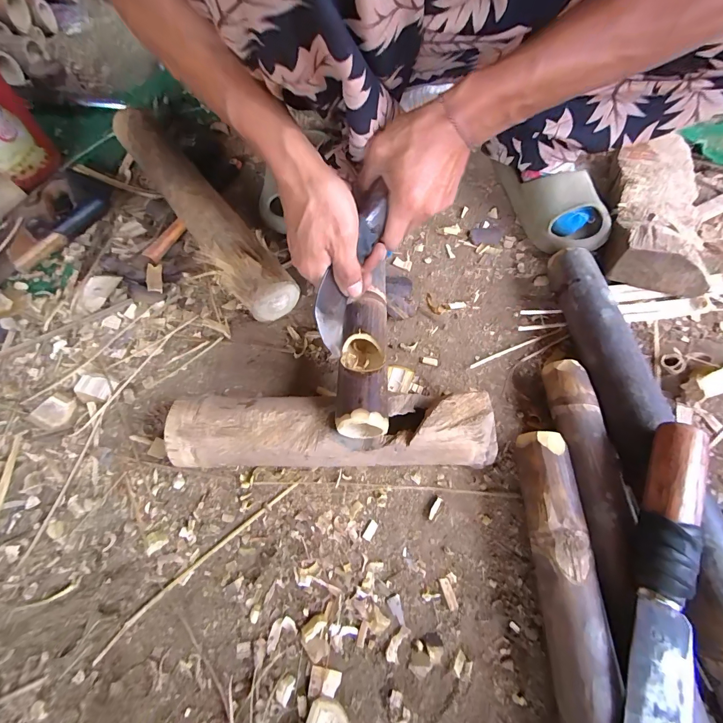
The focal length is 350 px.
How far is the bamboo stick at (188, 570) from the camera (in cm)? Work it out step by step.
Edges: (90, 664), (296, 481)
Real size ≈ 25.6 cm
Size in pixels = √((296 - 90)² + (664 - 481)²) = 276 px
Depth = focal length · real size / size in pixels = 350 · 25.6 / 276 = 32.5 cm
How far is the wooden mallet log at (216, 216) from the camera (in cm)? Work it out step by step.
Edges: (118, 112), (285, 315)
Real size ≈ 35.8 cm
Size in pixels = √((285 - 118)² + (315 - 112)²) = 263 px
Depth = focal length · real size / size in pixels = 350 · 35.8 / 263 = 47.6 cm
